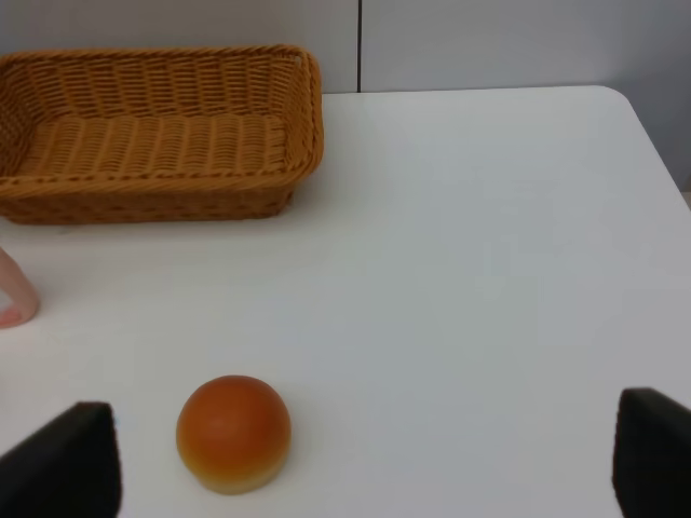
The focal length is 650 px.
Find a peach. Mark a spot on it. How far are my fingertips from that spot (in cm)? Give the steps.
Where the fingertips would meet: pixel (369, 430), depth ≈ 12.0 cm
Peach: pixel (233, 432), depth ≈ 36.5 cm
Forward = object depth - fingertip depth = 36.5 - 12.0 = 24.5 cm
Right of the fingertips ≈ -6.6 cm
Down from the fingertips ≈ 6.4 cm
Total distance = sqrt(forward^2 + right^2 + down^2) = sqrt(24.5^2 + (-6.6)^2 + 6.4^2) = 26.2 cm
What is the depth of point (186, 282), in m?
0.503
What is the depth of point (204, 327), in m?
0.471
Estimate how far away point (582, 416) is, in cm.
41.5
